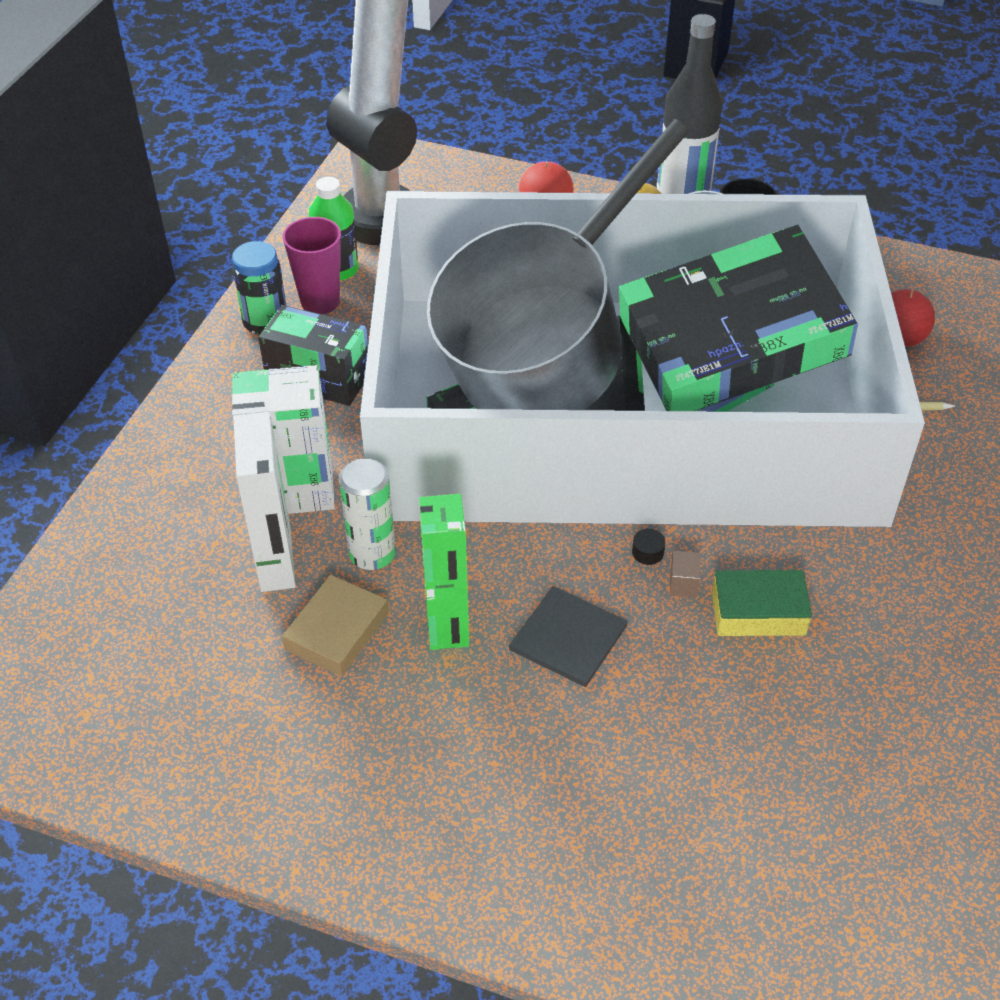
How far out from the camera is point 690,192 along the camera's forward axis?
1.92 meters

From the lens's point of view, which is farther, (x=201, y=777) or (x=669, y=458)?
(x=669, y=458)

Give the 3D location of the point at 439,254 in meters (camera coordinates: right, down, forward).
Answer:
(-0.079, -0.319, 1.804)

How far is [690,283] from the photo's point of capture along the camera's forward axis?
159.5cm

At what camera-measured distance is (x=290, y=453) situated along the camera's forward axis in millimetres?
1542

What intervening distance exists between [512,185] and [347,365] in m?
0.50

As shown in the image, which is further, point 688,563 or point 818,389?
point 818,389

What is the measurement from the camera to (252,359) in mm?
1791

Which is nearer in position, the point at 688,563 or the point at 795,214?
the point at 688,563

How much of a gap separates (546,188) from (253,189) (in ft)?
5.79

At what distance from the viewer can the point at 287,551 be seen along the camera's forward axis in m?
1.50

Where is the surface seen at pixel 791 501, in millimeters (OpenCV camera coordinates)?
(330, 2, 1572)

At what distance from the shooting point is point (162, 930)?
2.21 m

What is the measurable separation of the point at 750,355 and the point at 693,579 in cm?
25.8

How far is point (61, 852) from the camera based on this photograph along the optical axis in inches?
90.73

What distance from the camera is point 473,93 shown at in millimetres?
3808

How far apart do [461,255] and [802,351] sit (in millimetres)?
397
